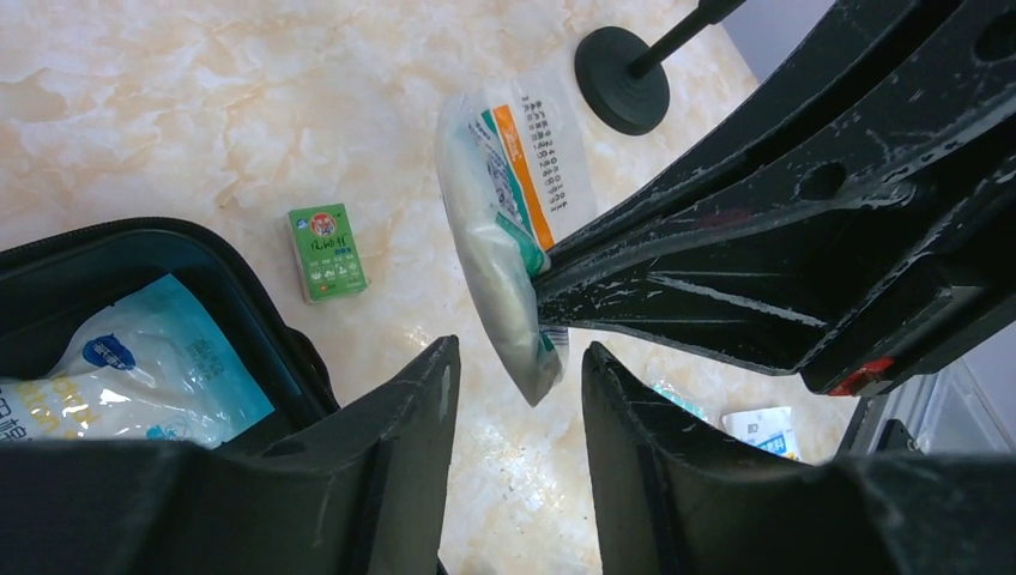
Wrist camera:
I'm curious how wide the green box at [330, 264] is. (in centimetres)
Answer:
About 3.6 cm across.
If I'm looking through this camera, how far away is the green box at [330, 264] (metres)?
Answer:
Roughly 0.317 m from the viewpoint.
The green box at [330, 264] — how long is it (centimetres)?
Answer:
Somewhere around 5.6 cm.
